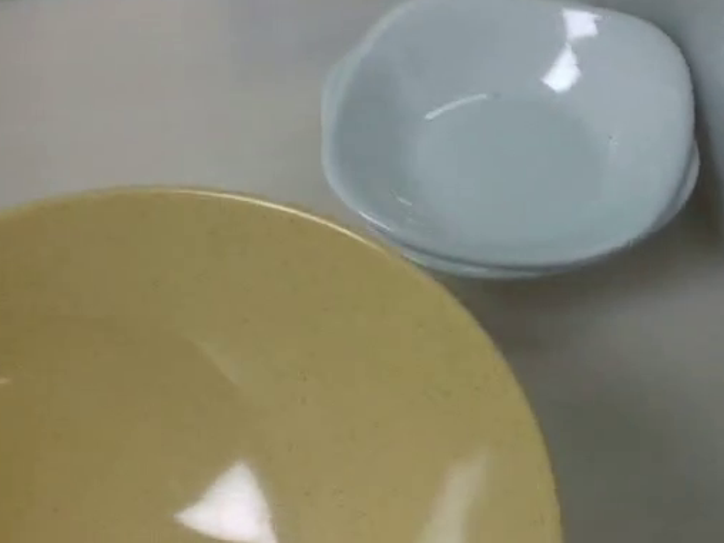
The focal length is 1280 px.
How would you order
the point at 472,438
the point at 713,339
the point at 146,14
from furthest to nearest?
the point at 146,14, the point at 713,339, the point at 472,438

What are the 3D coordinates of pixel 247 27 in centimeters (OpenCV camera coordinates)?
(-5.1, -10.8, 57.6)

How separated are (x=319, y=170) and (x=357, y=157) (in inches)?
1.47

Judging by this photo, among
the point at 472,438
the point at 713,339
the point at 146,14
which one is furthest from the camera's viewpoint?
the point at 146,14

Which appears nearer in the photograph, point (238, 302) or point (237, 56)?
point (238, 302)

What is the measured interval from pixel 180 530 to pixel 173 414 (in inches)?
1.34

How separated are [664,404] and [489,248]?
3.23 inches

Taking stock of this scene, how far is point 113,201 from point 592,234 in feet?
0.570

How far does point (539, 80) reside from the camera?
0.507 m

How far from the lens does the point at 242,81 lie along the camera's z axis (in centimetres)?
55.3

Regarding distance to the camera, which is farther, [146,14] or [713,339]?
[146,14]

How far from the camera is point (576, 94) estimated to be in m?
0.500

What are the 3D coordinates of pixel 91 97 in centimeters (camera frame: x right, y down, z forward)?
(-11.4, -7.4, 55.2)

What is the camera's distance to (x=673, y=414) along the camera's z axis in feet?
1.419

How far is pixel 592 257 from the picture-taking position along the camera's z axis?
1.429 feet

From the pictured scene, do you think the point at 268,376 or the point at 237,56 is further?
the point at 237,56

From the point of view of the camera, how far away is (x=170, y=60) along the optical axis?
565 mm

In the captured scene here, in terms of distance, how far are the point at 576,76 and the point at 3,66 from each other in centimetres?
24.9

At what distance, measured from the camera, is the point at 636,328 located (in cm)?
45.7

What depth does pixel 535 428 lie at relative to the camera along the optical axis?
302mm

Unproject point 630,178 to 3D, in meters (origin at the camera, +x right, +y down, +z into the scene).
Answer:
(0.098, -0.034, 0.468)

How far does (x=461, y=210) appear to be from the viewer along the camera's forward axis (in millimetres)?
480

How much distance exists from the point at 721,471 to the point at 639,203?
0.325 ft
